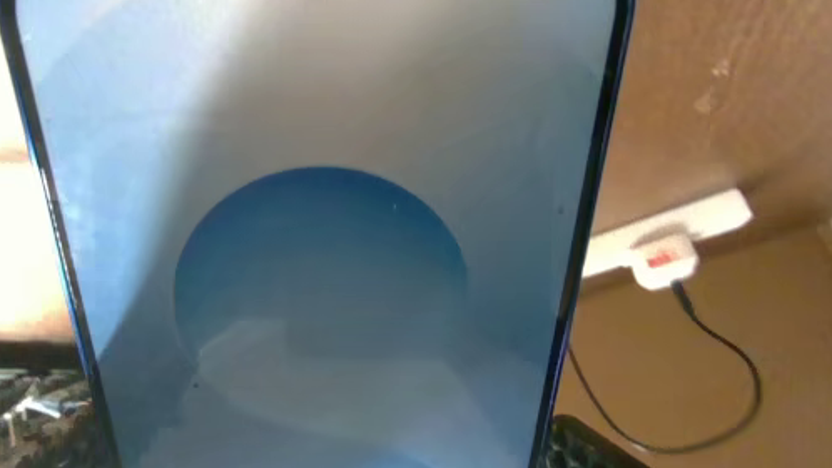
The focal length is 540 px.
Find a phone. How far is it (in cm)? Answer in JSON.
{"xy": [319, 112], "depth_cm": 7.0}
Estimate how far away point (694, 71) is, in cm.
26.3
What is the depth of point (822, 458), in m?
0.705
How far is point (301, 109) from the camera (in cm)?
7.0
